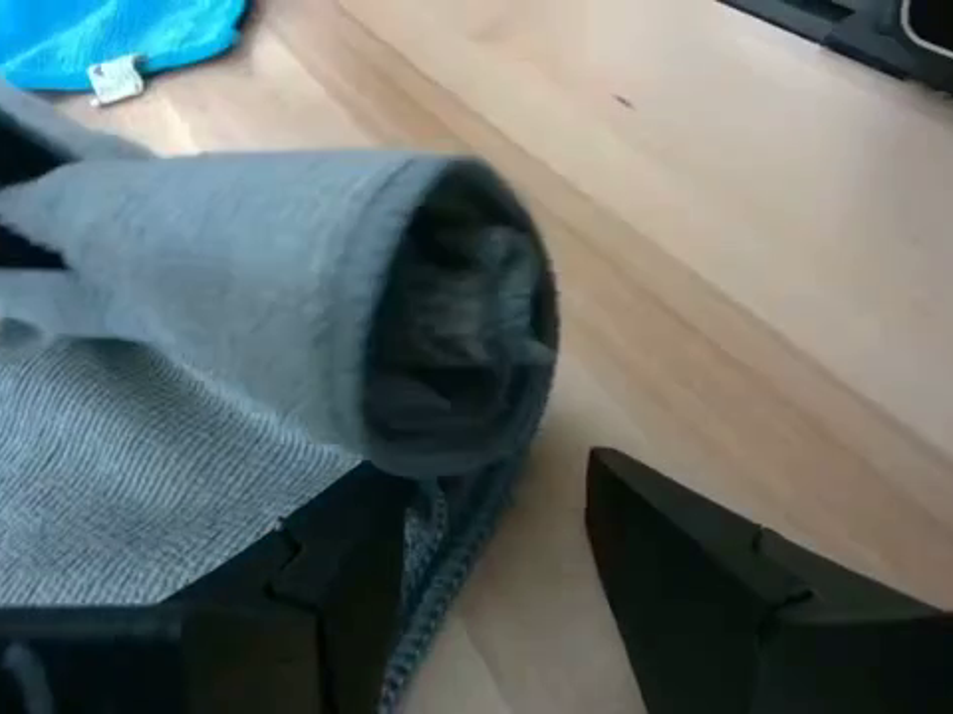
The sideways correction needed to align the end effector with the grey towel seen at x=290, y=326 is 26 millimeters left.
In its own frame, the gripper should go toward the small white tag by 123 millimeters left and 74 millimeters up.
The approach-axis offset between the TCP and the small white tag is 144 millimeters.
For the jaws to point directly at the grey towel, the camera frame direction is up.
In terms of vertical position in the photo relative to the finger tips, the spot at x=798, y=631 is further down.
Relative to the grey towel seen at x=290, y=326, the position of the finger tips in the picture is lower.
